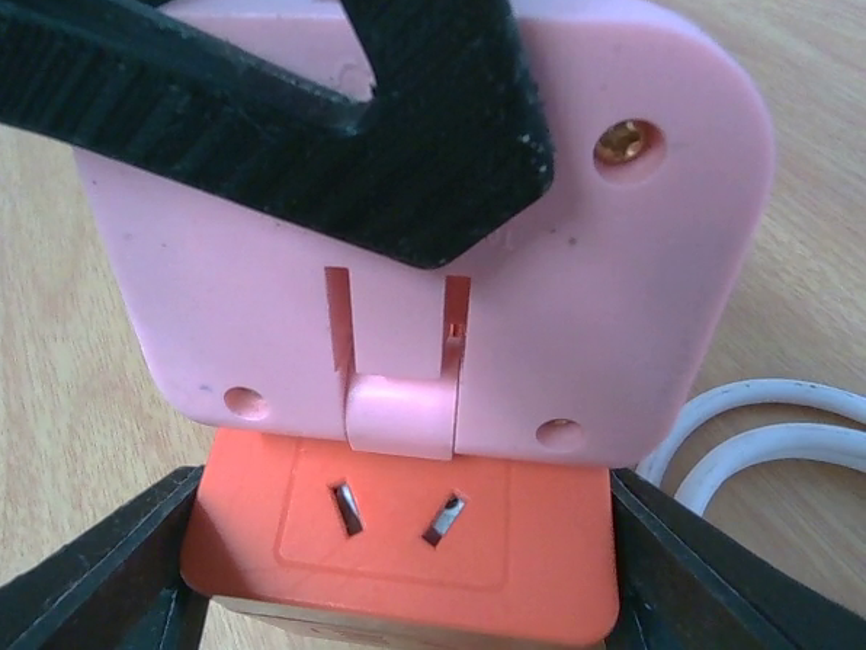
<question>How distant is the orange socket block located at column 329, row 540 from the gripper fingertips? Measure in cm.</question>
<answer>2.2</answer>
